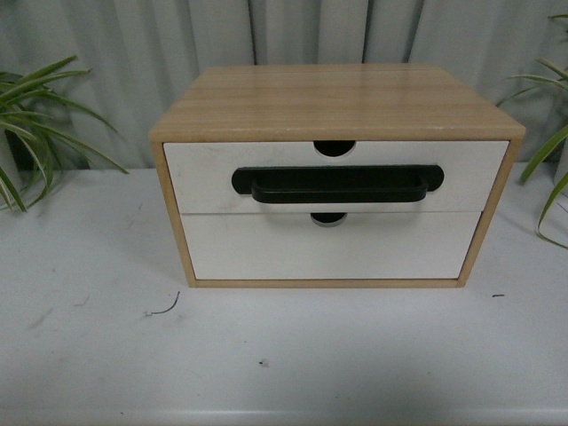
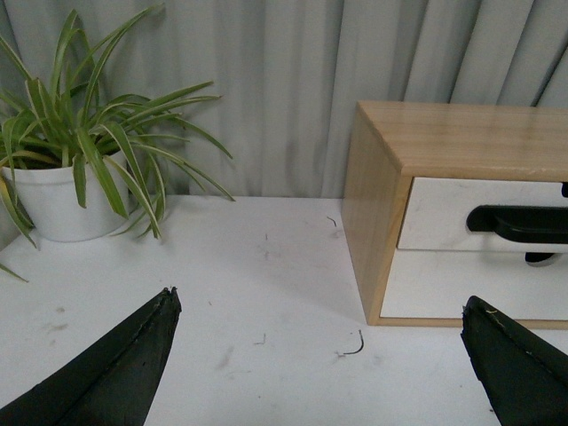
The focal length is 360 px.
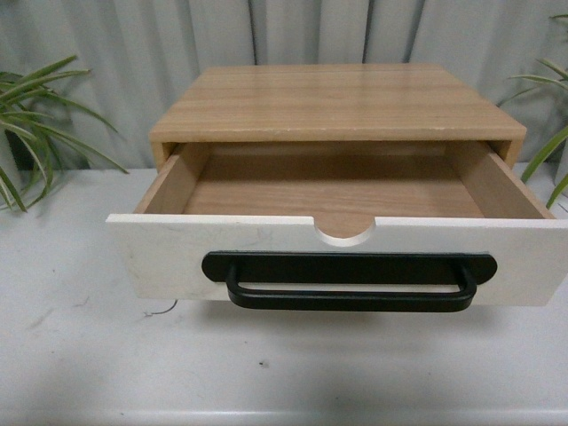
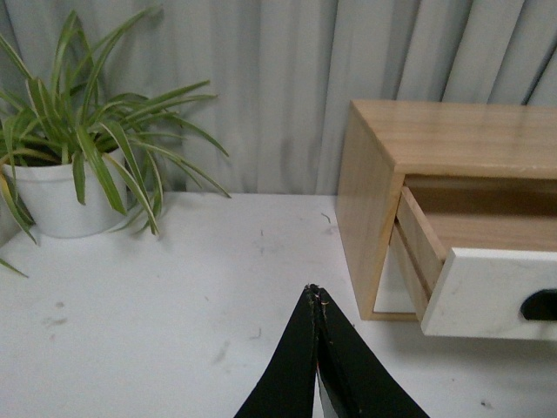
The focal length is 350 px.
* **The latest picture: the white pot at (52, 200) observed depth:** 49.7 centimeters
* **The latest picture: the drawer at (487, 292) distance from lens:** 23.2 centimeters
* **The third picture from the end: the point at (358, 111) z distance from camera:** 52.1 centimeters
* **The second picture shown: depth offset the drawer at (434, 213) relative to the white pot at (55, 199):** -15.5 centimeters
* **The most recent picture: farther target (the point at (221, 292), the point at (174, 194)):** The point at (174, 194)
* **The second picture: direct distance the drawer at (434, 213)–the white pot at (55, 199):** 49.0 centimeters
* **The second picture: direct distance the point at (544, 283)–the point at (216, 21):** 56.0 centimeters
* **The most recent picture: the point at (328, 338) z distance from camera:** 7.7 centimeters
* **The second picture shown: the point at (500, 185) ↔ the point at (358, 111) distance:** 24.8 centimeters
